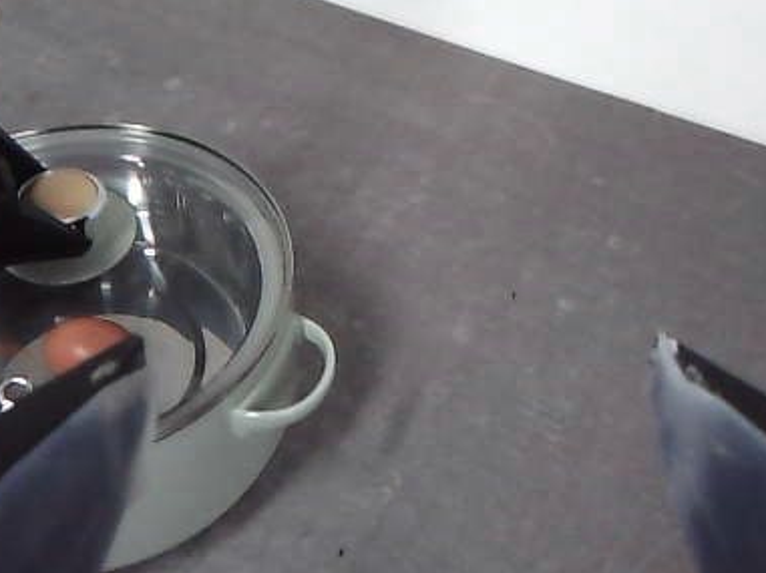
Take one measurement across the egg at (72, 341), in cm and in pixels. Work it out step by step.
Physical size ≈ 4.3 cm
Edge pixels: (45, 356), (110, 321)
Apparent size = √((110 - 45)² + (356 - 321)²) = 74 px
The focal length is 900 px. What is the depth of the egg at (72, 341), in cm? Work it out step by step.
Distance = focal length × physical size / apparent size = 900 × 4.3 / 74 = 52.3 cm
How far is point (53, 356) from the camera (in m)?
0.558
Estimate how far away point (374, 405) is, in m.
0.614
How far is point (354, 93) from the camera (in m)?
0.846
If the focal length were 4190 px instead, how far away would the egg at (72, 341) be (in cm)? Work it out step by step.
Distance = focal length × physical size / apparent size = 4190 × 4.3 / 74 = 243.5 cm
